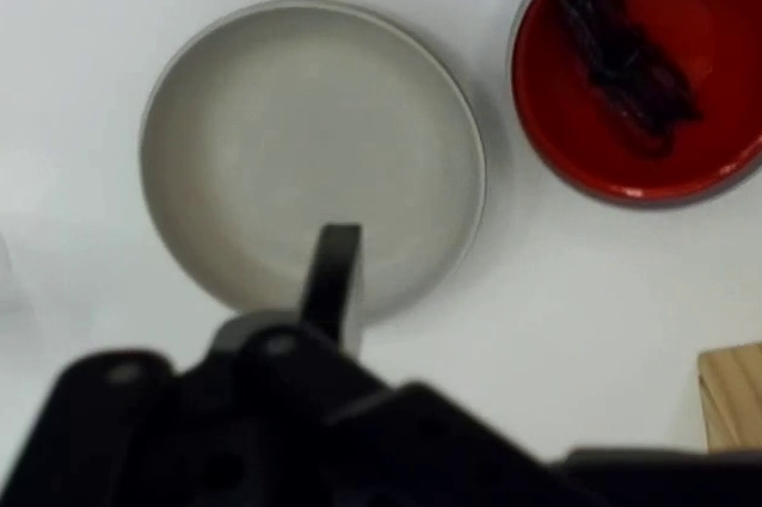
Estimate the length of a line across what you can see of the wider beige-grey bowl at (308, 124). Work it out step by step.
Physical size ≈ 22.1 cm
Opposite edges: (140, 145), (484, 167)
Apparent size = √((484 − 140)² + (167 − 145)²) = 345 px
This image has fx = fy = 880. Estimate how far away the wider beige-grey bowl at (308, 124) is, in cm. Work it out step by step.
Distance from the camera = focal length × physical size ÷ apparent size = 880 × 22.1 ÷ 345 = 56.4 cm
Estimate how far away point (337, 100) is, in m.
0.581
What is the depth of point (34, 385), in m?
0.672
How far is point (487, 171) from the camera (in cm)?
54.9
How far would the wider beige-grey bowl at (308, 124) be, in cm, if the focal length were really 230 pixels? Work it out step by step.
Distance from the camera = focal length × physical size ÷ apparent size = 230 × 22.1 ÷ 345 = 14.7 cm
